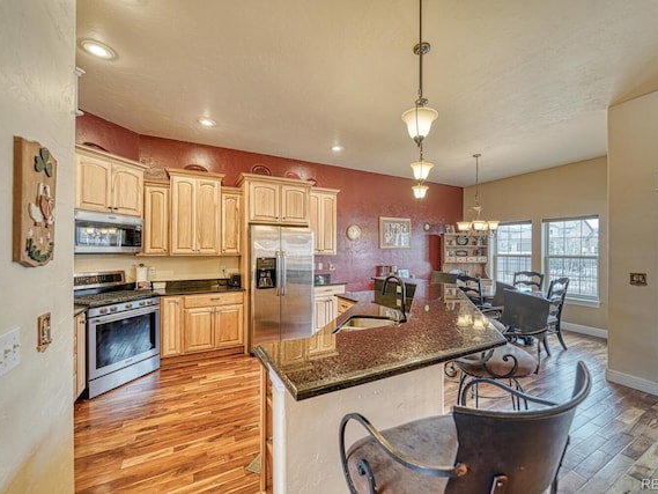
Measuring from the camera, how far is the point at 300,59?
7.62 feet

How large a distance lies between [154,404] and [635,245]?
488 cm

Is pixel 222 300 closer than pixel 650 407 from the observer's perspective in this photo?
No

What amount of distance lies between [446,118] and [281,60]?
1945mm

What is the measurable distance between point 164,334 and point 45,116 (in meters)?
3.03

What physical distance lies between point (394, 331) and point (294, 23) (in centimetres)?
206

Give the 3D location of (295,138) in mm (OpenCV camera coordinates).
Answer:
(-434, -1454, 3938)

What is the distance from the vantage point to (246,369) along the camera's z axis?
3.52 meters

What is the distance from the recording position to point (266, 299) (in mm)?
3975

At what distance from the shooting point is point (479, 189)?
6409 mm

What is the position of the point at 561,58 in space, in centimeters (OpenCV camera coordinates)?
(182, -147, 217)

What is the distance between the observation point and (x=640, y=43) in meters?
1.98

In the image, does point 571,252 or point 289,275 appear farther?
point 571,252

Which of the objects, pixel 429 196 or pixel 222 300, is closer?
pixel 222 300

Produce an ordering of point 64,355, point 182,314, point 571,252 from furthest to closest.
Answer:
point 571,252
point 182,314
point 64,355

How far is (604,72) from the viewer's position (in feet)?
7.62

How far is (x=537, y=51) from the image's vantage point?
6.90ft

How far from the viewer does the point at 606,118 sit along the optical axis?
125 inches

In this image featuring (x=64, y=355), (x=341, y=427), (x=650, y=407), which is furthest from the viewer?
(x=650, y=407)

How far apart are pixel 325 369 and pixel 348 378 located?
10cm

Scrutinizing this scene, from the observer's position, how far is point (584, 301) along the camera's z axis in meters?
4.64

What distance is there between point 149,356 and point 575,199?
6.70 metres

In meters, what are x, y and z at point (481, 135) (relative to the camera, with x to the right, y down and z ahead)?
(2.02, -1.46, 3.73)
